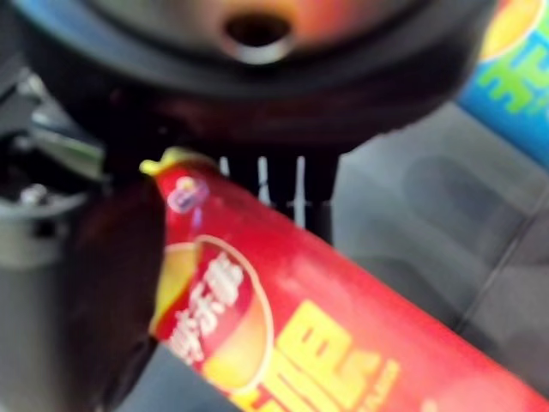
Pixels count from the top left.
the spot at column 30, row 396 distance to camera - 65 millimeters
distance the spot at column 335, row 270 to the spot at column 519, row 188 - 290 millimeters
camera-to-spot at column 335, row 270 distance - 82 millimeters
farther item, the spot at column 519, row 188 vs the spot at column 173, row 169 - the spot at column 519, row 188
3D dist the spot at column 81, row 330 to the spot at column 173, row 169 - 51 millimeters
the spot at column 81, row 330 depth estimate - 64 millimeters
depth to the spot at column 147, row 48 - 45 millimeters
